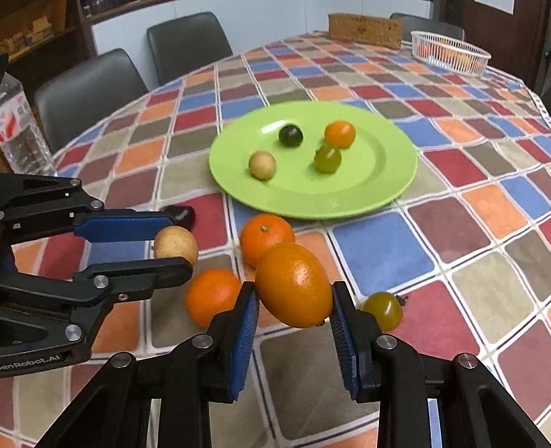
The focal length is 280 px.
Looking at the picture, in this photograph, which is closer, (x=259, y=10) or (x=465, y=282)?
(x=465, y=282)

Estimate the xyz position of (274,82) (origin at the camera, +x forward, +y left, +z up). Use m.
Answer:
(0.477, 0.004, 0.265)

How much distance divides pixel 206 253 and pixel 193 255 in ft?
0.263

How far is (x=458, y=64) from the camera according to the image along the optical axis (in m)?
0.547

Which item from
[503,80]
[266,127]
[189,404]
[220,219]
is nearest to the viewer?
[189,404]

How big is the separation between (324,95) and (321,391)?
414 millimetres

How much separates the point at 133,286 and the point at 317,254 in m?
0.137

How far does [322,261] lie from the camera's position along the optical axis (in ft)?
0.673

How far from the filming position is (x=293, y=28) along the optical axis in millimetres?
1546

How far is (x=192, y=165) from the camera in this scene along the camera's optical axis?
0.304 meters

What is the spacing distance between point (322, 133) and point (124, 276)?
27.8 centimetres

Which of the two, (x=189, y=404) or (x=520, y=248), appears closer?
(x=189, y=404)

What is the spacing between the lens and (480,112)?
0.381 metres

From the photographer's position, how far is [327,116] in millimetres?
335

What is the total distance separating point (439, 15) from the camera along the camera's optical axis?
1.298m

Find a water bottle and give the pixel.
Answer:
(19,128)

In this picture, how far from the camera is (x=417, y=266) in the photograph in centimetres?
19.3

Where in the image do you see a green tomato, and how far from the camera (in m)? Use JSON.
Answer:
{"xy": [383, 309], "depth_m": 0.150}

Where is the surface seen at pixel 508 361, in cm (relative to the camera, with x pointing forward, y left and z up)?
(12.7, -16.2, -10.0)
